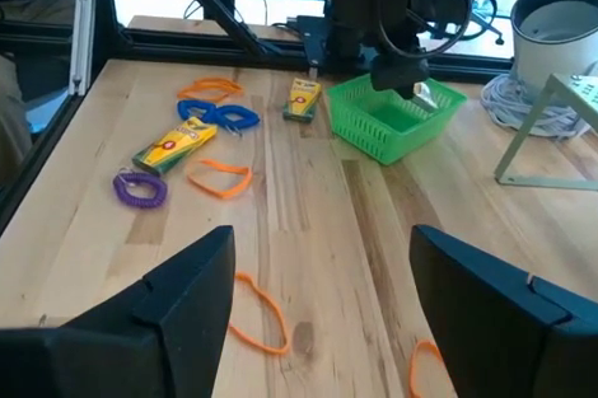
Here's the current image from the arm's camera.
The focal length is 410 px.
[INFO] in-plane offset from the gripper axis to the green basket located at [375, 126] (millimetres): 81 right, then 61 down
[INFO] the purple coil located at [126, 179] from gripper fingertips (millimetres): 345
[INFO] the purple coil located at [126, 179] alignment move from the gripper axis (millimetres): 175 left, then 98 down
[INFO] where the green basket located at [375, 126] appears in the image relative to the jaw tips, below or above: above
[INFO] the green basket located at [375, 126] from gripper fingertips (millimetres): 363
